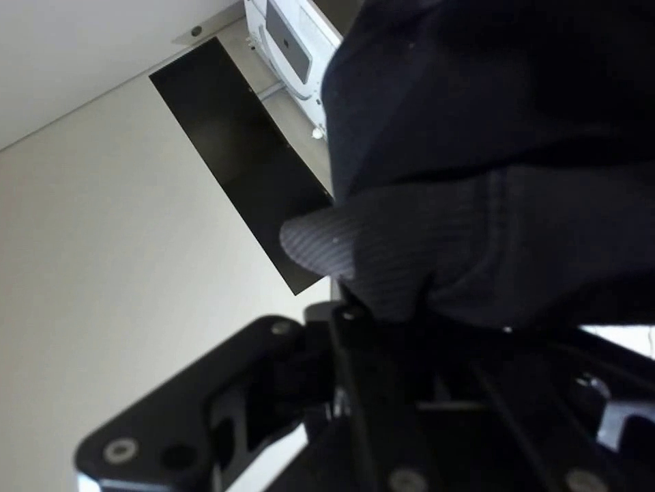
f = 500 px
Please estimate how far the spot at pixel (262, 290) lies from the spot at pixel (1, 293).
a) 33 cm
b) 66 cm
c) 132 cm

c

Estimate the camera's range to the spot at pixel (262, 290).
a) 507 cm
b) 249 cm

b

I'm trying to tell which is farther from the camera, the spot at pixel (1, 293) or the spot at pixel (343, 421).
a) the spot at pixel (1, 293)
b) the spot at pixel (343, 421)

a

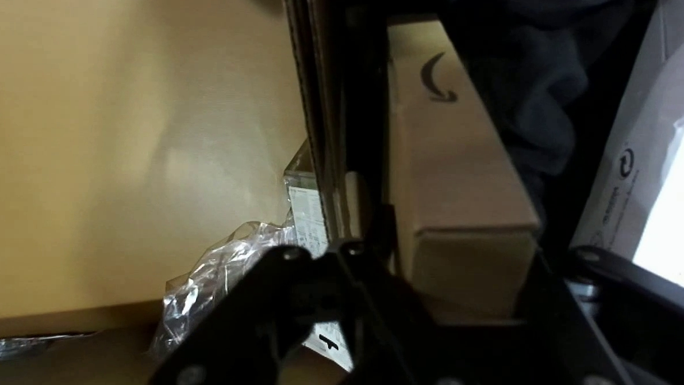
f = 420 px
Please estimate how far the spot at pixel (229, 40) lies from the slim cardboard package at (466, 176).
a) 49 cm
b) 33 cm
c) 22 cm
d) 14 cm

b

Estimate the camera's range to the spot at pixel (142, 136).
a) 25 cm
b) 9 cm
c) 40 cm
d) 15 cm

c

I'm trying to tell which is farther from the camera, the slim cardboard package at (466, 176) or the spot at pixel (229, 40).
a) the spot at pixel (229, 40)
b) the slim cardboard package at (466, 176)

a

